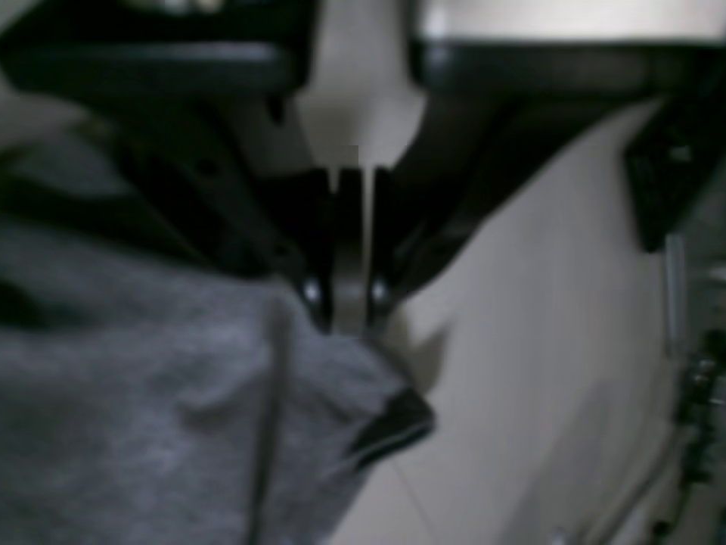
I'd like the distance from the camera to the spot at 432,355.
approx. 28.4 centimetres
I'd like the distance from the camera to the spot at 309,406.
approx. 20.1 centimetres
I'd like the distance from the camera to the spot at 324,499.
approx. 20.6 centimetres
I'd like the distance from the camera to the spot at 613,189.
approx. 45.4 centimetres
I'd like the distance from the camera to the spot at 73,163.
approx. 13.7 centimetres
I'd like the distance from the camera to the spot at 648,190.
approx. 46.3 centimetres
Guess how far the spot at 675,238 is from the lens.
approx. 52.5 centimetres
